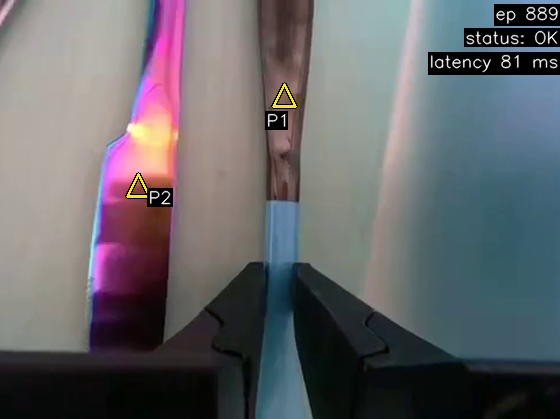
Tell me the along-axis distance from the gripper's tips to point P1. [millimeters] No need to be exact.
18 millimeters

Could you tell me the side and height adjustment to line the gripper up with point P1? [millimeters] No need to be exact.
right: 3 millimeters and up: 50 millimeters

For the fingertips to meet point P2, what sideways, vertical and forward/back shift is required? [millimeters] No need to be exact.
left: 37 millimeters, up: 28 millimeters and back: 1 millimeter

